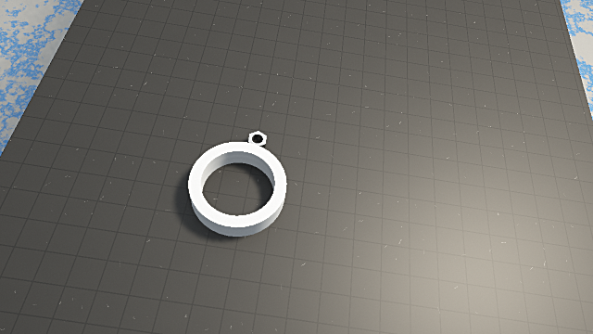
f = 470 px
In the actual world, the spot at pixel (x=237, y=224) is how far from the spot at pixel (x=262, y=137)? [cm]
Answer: 12
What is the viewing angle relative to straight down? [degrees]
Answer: 32
